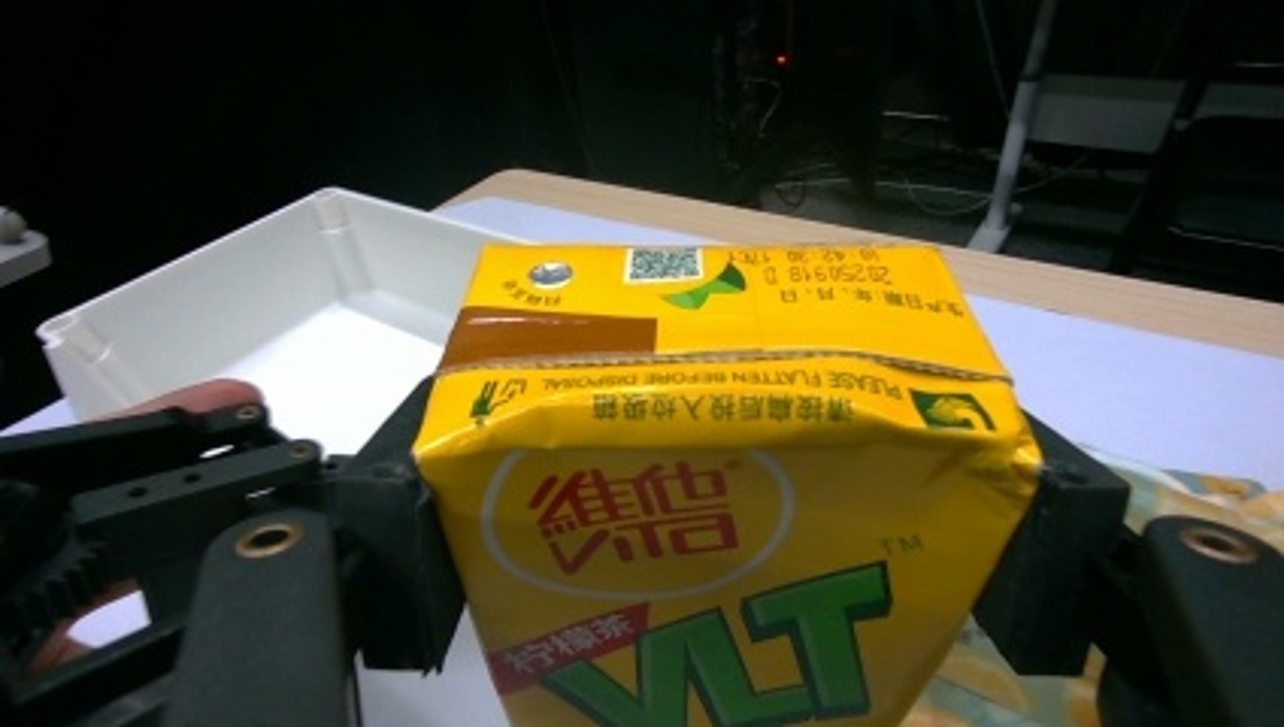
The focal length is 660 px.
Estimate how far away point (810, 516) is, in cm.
7.0
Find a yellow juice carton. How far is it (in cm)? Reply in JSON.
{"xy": [728, 449], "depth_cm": 6.5}
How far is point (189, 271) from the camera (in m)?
0.398
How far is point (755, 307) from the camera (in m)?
0.079
